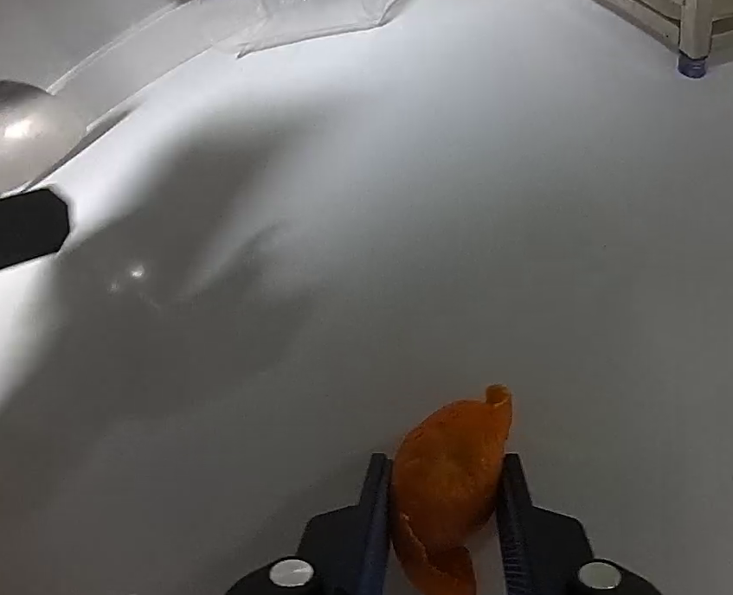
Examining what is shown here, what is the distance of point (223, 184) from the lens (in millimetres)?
227

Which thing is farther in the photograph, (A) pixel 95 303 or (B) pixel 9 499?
(A) pixel 95 303

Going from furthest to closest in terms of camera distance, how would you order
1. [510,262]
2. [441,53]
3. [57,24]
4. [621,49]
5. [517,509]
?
1. [57,24]
2. [441,53]
3. [621,49]
4. [510,262]
5. [517,509]

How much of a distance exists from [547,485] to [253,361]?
0.097 metres

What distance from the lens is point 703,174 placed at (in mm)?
152

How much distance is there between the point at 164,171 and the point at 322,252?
123mm

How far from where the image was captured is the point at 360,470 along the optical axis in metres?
0.135

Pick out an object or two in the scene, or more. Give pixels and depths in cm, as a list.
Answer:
- orange peel [449,481]: 10.3 cm
- white counter [700,299]: 12.9 cm

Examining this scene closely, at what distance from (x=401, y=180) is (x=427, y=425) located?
0.340 ft

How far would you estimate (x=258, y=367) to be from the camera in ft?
0.541

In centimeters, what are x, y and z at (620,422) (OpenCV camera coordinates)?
(6.3, 3.1, 11.9)

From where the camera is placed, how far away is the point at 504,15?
242 mm

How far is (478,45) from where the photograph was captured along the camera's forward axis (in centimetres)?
23.1

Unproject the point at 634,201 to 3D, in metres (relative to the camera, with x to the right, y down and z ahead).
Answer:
(0.085, -0.033, 0.154)

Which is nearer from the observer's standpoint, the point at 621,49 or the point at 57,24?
the point at 621,49

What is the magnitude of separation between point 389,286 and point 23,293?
0.698 feet

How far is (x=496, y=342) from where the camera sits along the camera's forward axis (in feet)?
0.468

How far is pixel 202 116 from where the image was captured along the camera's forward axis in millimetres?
273
